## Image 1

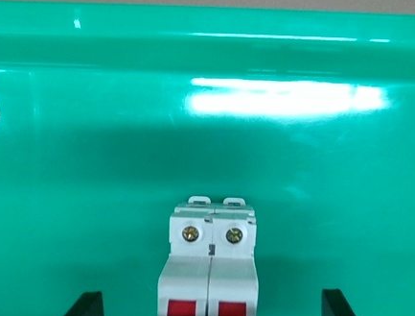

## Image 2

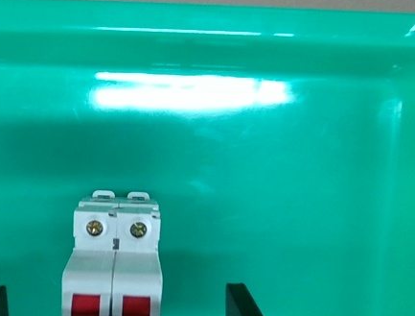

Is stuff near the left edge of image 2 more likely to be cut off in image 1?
no
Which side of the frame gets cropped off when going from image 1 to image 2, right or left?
left
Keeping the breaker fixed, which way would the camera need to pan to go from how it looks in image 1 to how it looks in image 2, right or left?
right
